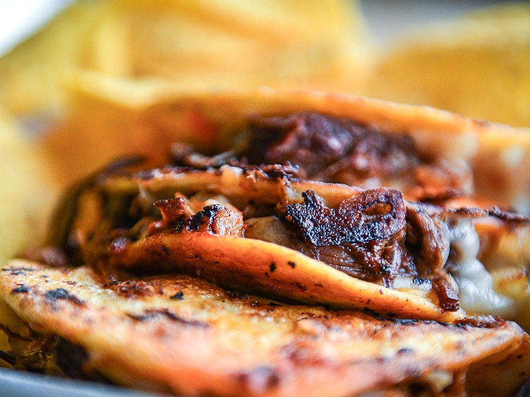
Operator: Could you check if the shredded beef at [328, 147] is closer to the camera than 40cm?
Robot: yes
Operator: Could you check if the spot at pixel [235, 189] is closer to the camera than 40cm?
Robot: yes
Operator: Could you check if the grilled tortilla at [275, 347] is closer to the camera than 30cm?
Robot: yes
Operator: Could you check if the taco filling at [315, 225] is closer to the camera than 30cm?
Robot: yes
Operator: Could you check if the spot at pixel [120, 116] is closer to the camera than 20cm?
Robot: no
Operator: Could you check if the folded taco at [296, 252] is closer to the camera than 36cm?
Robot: yes
